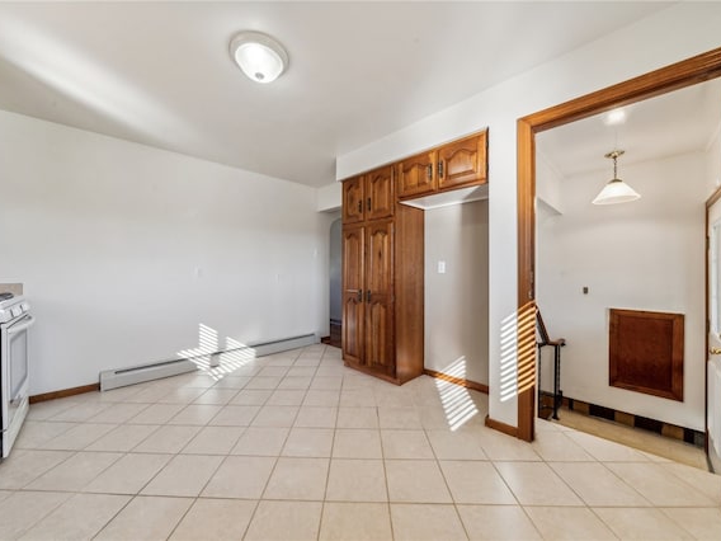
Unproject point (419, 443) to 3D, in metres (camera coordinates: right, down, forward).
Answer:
(0.40, 1.18, 1.99)

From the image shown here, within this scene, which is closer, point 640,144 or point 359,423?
point 359,423

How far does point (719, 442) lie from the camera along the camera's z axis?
2.68 metres

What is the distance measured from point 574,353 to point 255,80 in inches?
188

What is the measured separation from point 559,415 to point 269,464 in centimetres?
379

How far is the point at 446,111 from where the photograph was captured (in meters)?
2.48

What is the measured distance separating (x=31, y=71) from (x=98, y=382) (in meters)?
2.63

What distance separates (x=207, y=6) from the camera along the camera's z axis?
1451 mm

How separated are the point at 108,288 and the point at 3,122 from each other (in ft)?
5.30

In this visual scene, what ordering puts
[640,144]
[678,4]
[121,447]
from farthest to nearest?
[640,144]
[121,447]
[678,4]

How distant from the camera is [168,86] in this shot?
2077mm

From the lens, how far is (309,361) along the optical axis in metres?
3.76

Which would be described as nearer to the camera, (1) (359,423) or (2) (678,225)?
(1) (359,423)

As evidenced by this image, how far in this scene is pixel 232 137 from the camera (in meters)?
2.92

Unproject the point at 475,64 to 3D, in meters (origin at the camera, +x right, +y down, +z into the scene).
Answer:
(0.75, -1.36, 1.93)

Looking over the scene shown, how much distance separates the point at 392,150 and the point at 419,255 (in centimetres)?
117

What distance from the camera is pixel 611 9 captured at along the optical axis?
1.54 metres

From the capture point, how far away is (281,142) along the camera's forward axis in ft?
10.1

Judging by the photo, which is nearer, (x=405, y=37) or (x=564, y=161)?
(x=405, y=37)

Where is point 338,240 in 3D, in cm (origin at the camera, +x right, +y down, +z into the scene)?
(-45, -59, 564)

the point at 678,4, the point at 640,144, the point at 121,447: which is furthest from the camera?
the point at 640,144

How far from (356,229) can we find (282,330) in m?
2.01

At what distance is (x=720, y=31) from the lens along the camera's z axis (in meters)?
1.43
